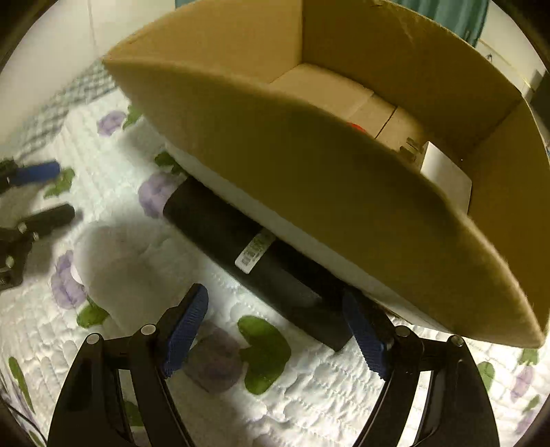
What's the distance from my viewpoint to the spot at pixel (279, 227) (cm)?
9.3 cm.
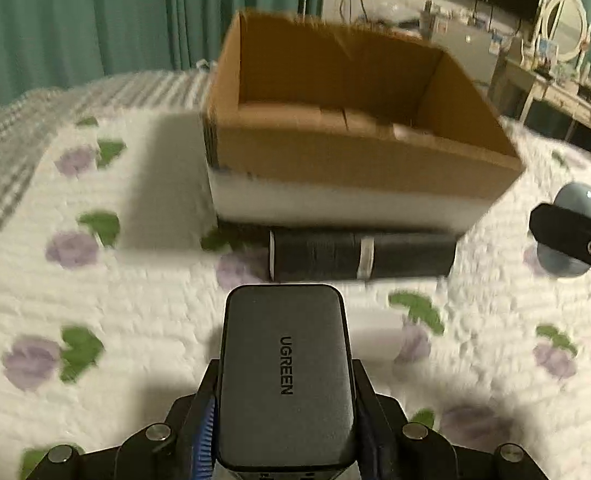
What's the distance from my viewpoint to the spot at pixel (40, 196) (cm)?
24.2 cm.
